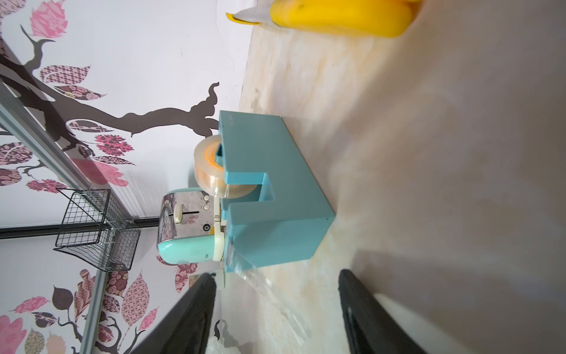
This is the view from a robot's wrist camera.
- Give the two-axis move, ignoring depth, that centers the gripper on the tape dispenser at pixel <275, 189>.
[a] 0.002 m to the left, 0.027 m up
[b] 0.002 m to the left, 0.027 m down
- [a]
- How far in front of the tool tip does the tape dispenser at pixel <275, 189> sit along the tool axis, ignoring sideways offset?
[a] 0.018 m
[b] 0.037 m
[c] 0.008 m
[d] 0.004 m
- [b]
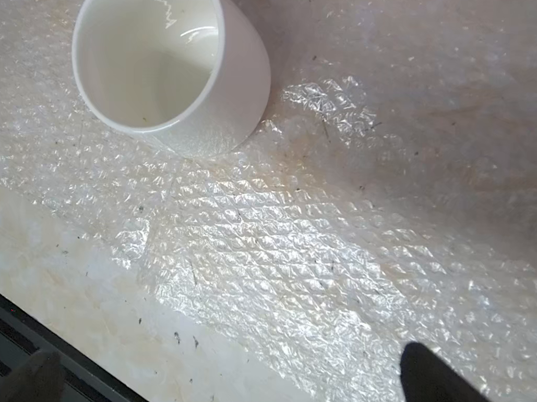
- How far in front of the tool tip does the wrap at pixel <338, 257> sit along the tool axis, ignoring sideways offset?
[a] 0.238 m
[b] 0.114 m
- [b]
